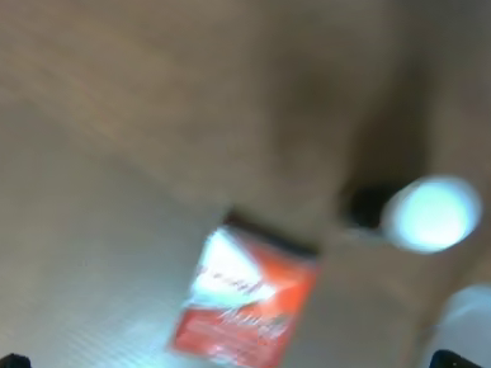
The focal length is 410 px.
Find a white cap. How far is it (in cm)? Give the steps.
Location: (433, 211)
Endpoints: (412, 185), (452, 245)
Size in pixels = √((452 − 412)² + (245 − 185)²) = 72 px
Physical size ≈ 3.1 cm
Distance = focal length × physical size / size in pixels = 410 × 3.1 / 72 = 17.7 cm
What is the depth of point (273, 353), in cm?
25.7
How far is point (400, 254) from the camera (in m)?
0.28
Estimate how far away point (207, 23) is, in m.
0.29
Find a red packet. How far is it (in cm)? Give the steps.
Location: (255, 278)
Endpoints: (220, 363), (271, 234)
Size in pixels = √((271 − 220)² + (363 − 234)²) = 139 px
Physical size ≈ 9.3 cm
Distance = focal length × physical size / size in pixels = 410 × 9.3 / 139 = 27.4 cm
